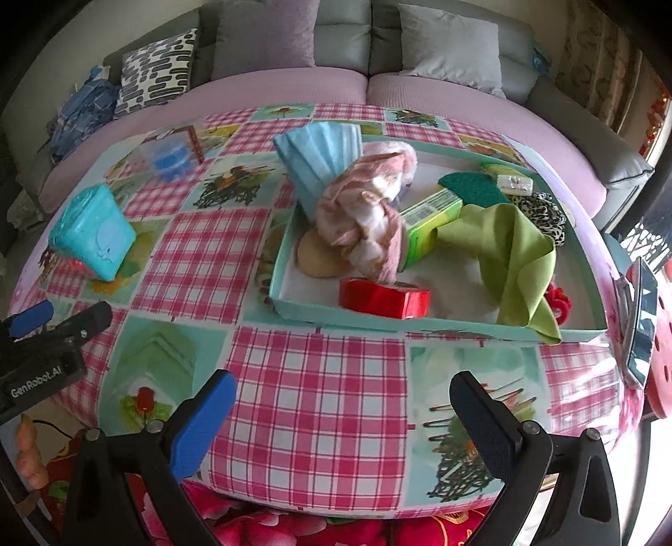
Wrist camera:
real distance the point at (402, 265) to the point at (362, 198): 6.2 cm
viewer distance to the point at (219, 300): 19.1 cm
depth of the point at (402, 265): 18.6 cm
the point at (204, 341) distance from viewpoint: 17.2 cm
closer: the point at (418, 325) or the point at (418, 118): The point at (418, 325)
